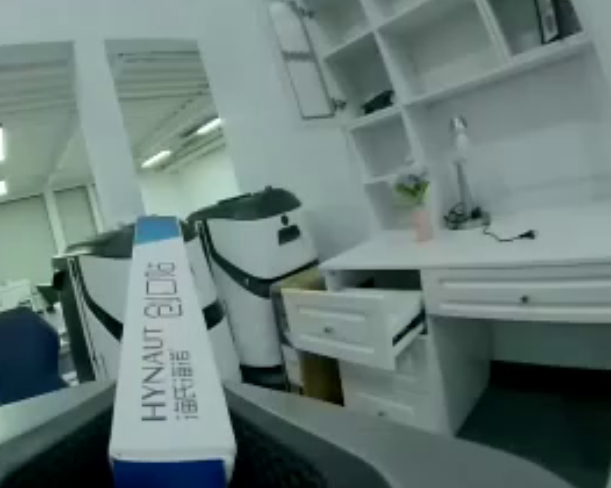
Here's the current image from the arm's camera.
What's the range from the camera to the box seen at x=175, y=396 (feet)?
0.3
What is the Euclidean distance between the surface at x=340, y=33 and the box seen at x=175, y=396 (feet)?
5.3
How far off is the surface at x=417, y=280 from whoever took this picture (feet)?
4.1
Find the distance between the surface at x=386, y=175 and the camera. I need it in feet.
4.5
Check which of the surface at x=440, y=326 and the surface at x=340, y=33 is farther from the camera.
surface at x=340, y=33
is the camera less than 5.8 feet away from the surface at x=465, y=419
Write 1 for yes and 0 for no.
1
